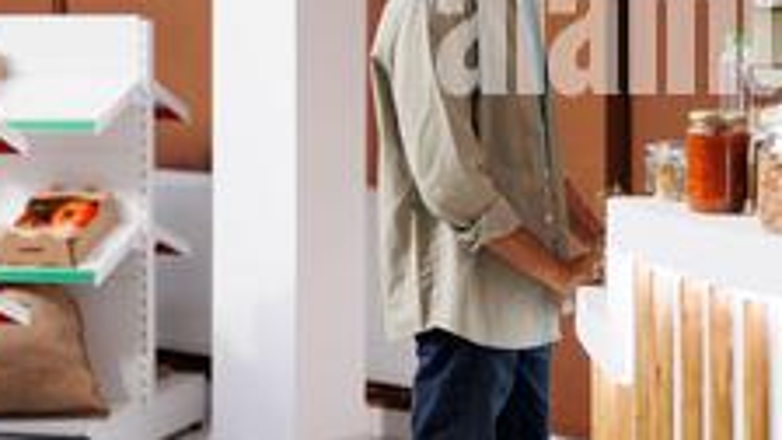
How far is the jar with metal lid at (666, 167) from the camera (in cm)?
288.9
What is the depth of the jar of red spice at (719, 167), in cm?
267.2
